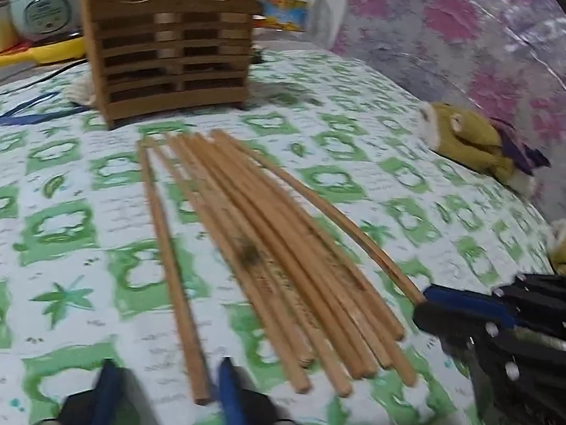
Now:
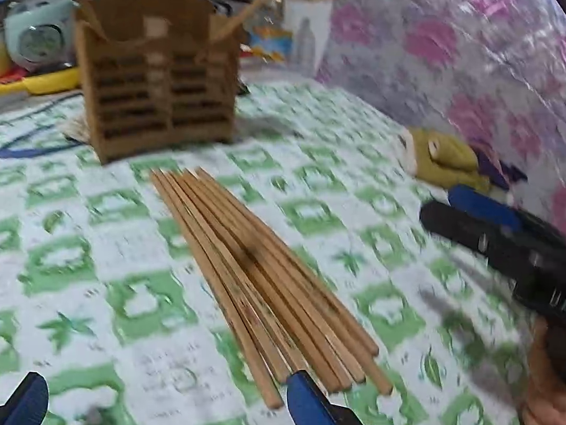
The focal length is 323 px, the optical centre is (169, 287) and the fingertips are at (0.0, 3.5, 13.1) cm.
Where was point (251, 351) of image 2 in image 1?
[270, 328]
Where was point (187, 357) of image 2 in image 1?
[196, 334]
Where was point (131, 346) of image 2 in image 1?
[134, 321]
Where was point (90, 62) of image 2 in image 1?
[94, 22]
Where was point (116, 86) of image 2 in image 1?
[122, 47]
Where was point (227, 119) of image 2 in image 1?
[241, 83]
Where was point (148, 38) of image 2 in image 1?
out of view
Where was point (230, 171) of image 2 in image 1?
[245, 135]
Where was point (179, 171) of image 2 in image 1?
[190, 133]
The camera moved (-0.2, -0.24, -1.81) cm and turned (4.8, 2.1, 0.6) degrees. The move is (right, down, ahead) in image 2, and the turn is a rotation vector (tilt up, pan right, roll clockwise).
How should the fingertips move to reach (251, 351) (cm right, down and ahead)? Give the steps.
Same point in image 1: (270, 328)
Lens distortion: small
With the camera's turn undone = (270, 328) rotated by (-4.8, -2.1, -0.6) degrees = (259, 354)
Disparity in x = 259 - 251 = 8 px, too small to triangulate
Estimated depth ≈ 15.1 cm
Right of the camera ≈ 4.0 cm
Down from the camera ≈ 3.1 cm
Offset = (right, down, depth) - fingertips = (4.0, 3.1, 15.1) - (0.0, 3.5, 13.1) = (4.0, -0.4, 2.0) cm
Between the fingers? no
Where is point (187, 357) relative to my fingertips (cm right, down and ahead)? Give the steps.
Same point in image 1: (196, 334)
Lens distortion: small
With the camera's turn undone = (196, 334) rotated by (-4.8, -2.1, -0.6) degrees = (185, 362)
Disparity in y = 362 - 357 = 5 px, too small to triangulate
Estimated depth ≈ 15.4 cm
Right of the camera = (x - centre x) * depth / focal length = (187 - 169) * 15.4 / 323 = 0.9 cm
Down from the camera = (y - centre y) * depth / focal length = (357 - 287) * 15.4 / 323 = 3.3 cm
Offset = (right, down, depth) - fingertips = (0.9, 3.3, 15.4) - (0.0, 3.5, 13.1) = (0.9, -0.2, 2.3) cm
Between the fingers? no
